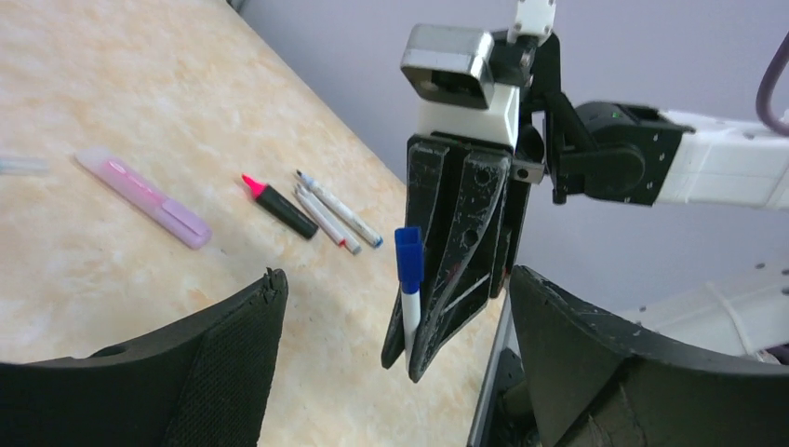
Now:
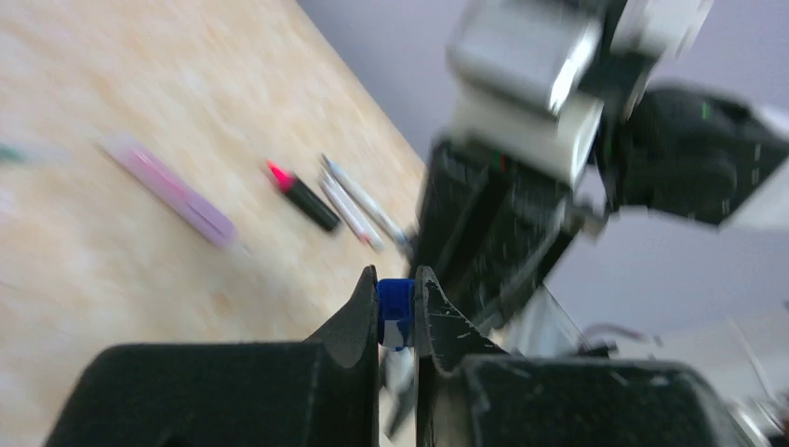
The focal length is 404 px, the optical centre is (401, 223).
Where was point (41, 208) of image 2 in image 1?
[14, 212]
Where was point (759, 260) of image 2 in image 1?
[728, 235]
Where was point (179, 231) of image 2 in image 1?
[154, 235]
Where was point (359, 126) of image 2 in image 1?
[331, 146]
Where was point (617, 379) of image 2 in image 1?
on the gripper
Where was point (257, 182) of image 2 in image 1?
[232, 193]
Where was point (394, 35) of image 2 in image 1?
[359, 64]
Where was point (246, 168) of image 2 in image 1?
[220, 180]
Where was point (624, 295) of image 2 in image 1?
[609, 289]
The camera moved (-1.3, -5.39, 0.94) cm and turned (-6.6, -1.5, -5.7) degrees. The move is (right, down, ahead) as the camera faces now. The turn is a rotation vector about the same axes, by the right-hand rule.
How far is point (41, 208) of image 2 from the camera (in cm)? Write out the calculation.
Same point in image 1: (14, 212)
Lens distortion: small
Without the rotation = (14, 212) rotated by (6.6, 1.5, 5.7) degrees = (33, 128)
Disparity in y = 128 − 208 = -80 px
Pixels from centre = 128 − 223 = -95 px
Depth = (focal length × move down − pixels from centre × move ahead) ÷ disparity = (404 × (-5.39) − (-95) × 0.94) ÷ (-80) = (-2177.56 − (-89.3)) ÷ (-80) = -2088.26 ÷ (-80) = 26.1 cm
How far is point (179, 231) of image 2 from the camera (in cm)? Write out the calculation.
Same point in image 1: (154, 235)
Lens distortion: small
Without the rotation = (154, 235) rotated by (6.6, 1.5, 5.7) degrees = (169, 165)
Disparity in y = 165 − 231 = -66 px
Pixels from centre = 165 − 223 = -58 px
Depth = (focal length × move down − pixels from centre × move ahead) ÷ disparity = (404 × (-5.39) − (-58) × 0.94) ÷ (-66) = (-2177.56 − (-54.52)) ÷ (-66) = -2123.04 ÷ (-66) = 32.2 cm
